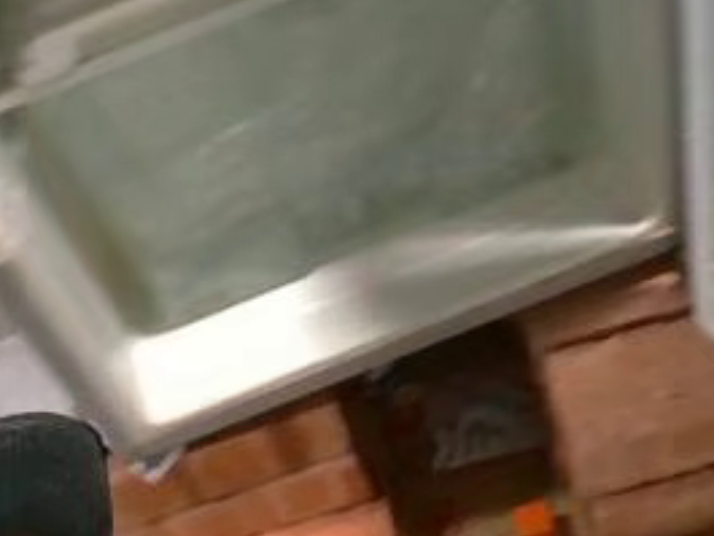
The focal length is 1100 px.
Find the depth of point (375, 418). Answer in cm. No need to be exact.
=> 96 cm
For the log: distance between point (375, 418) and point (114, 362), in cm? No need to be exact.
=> 28 cm
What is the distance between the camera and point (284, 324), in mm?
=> 821 mm
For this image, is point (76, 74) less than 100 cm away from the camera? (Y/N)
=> Y
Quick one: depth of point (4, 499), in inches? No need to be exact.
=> 3 in
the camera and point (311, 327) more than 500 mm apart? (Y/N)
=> Y
